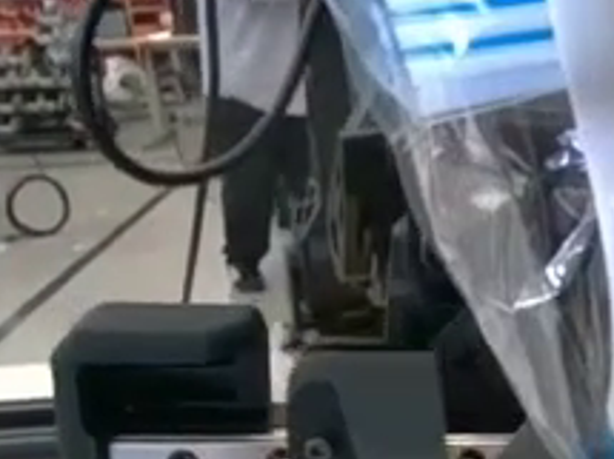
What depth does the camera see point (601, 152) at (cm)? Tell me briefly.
Seen from the camera, point (601, 152) lies at a depth of 7.8 cm.
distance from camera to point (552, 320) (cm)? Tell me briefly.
The distance between the lens and point (552, 320) is 8.3 cm.
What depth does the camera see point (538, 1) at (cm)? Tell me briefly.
Point (538, 1) is at a depth of 8.1 cm.
